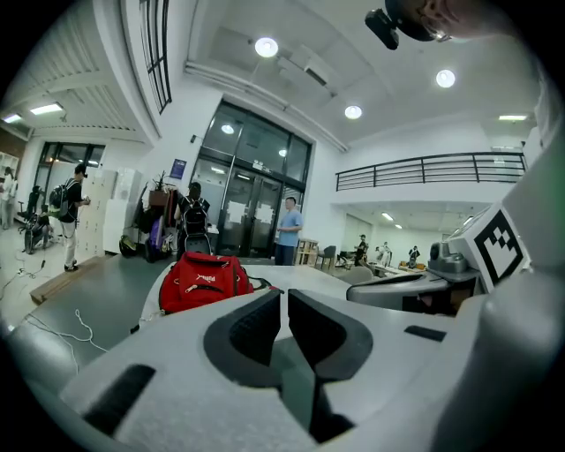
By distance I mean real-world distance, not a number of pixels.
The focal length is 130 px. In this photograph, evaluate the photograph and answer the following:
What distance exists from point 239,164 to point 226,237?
200.8 cm

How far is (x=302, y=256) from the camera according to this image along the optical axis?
9.608 feet

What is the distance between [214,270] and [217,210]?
308.7 cm

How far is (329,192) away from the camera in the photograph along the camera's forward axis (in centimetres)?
479.3

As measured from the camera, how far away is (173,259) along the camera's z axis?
2.224 metres

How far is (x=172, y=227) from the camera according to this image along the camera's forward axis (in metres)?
2.288

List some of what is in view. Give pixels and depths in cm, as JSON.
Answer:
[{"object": "backpack", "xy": [202, 281], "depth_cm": 44.0}]

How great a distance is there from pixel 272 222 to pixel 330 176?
114.27 inches

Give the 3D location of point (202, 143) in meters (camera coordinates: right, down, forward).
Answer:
(-1.998, -2.060, 2.753)

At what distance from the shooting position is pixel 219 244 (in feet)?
10.900

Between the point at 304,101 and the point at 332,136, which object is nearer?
the point at 304,101

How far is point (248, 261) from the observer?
342.4 cm

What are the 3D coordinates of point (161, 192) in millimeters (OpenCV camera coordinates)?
(-2225, -613, 1919)

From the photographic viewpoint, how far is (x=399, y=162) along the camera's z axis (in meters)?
2.980

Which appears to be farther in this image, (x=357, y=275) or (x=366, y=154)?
(x=366, y=154)

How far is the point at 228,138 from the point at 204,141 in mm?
664

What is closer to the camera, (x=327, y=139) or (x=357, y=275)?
(x=357, y=275)

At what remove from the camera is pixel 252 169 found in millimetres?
3565
